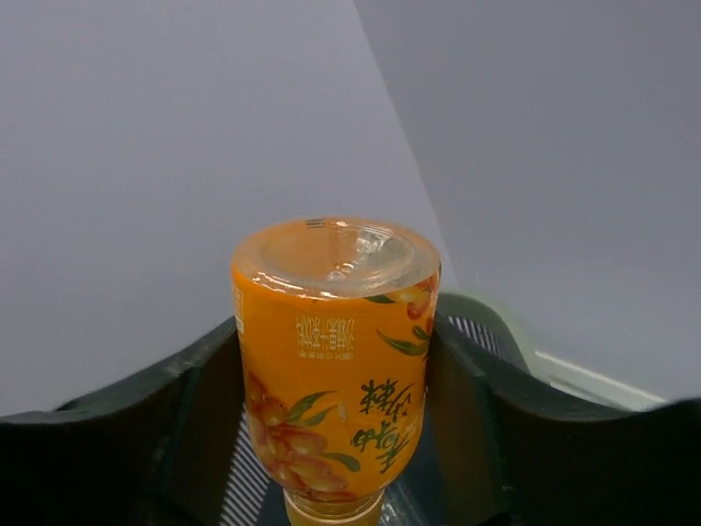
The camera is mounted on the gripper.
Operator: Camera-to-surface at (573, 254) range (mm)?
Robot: 491
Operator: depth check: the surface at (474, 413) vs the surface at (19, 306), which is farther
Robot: surface at (19, 306)
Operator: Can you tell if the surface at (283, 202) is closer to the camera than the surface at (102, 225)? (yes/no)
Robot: no
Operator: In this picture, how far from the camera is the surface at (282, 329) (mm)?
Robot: 105
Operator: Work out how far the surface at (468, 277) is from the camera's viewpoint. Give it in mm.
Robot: 674
